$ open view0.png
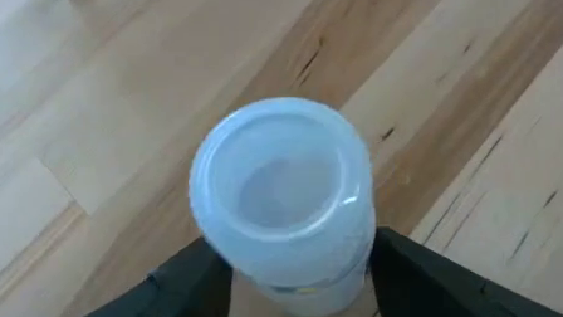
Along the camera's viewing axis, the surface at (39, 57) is 0.18 meters out.
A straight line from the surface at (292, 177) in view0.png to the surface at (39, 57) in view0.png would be 0.16 meters long.
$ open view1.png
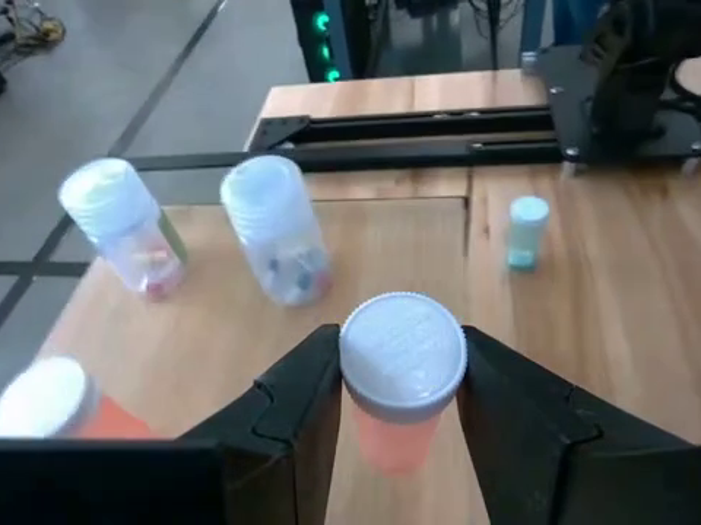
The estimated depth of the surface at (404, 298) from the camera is 0.10 meters.
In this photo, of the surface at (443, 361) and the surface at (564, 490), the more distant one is the surface at (443, 361).
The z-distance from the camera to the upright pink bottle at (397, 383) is 0.09 meters.
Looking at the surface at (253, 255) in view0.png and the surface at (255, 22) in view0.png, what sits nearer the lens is the surface at (253, 255) in view0.png.
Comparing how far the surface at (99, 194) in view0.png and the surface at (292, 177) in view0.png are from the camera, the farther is the surface at (99, 194) in view0.png.
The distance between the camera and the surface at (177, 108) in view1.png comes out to 2.41 meters.
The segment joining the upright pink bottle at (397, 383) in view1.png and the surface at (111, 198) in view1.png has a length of 0.16 meters.
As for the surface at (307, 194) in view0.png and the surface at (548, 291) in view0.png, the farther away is the surface at (548, 291) in view0.png.
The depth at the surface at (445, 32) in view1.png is 2.33 meters.
